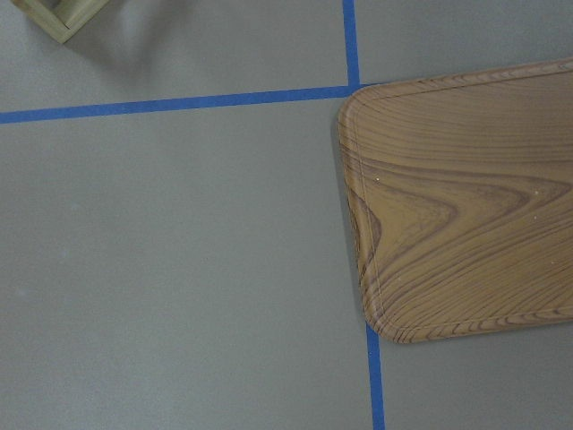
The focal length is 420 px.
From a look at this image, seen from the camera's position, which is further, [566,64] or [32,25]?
[32,25]

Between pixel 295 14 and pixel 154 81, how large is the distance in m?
0.138

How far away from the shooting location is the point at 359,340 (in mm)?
355

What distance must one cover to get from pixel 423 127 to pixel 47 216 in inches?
13.23

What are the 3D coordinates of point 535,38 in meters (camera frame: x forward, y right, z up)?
(0.357, 0.215, 0.155)

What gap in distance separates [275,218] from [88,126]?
18.5 cm

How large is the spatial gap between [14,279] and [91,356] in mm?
97

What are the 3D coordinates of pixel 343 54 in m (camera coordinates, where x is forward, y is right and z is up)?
(0.364, 0.049, 0.142)

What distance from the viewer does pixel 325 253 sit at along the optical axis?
358mm

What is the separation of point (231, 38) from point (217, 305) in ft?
0.769

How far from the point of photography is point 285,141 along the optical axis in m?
0.363

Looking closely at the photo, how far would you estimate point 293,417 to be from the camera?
355 mm

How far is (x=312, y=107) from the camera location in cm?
36.3

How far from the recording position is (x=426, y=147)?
1.142 ft

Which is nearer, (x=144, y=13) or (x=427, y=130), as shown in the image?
(x=427, y=130)

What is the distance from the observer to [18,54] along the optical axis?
374mm

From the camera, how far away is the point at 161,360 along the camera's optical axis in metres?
0.361

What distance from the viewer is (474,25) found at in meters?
0.360

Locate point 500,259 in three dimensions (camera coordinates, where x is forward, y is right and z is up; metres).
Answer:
(0.344, 0.177, -0.035)

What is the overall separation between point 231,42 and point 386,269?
0.238 metres
